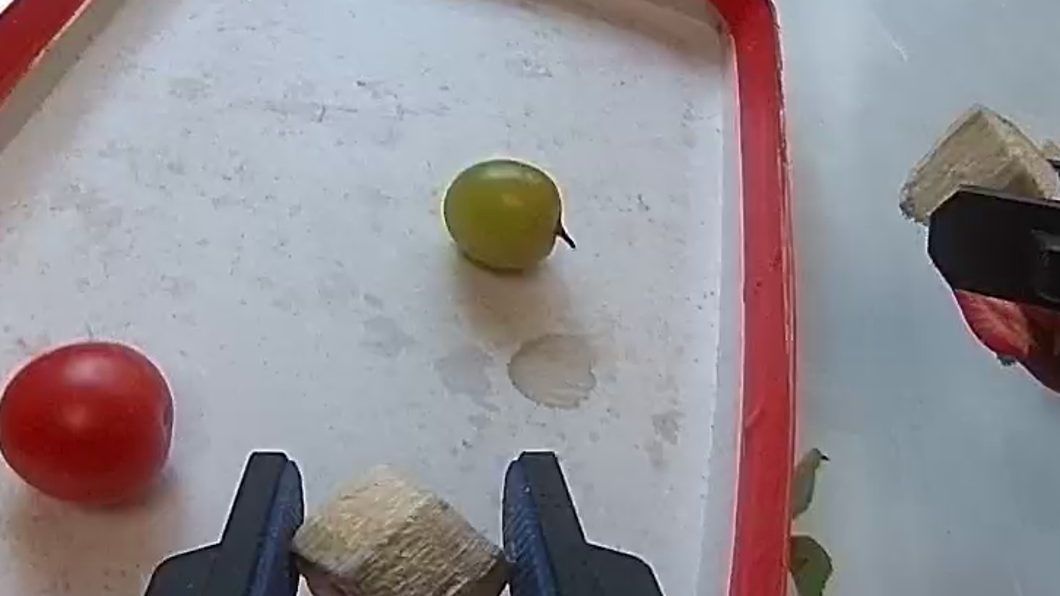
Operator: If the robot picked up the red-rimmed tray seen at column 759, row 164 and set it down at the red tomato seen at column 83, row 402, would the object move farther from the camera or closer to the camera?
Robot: closer
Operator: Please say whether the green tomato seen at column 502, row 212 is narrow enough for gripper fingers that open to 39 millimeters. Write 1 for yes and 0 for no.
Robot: 1
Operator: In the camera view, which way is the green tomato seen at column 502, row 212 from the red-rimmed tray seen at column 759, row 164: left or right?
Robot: left
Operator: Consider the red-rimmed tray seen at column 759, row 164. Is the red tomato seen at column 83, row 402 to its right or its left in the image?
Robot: left
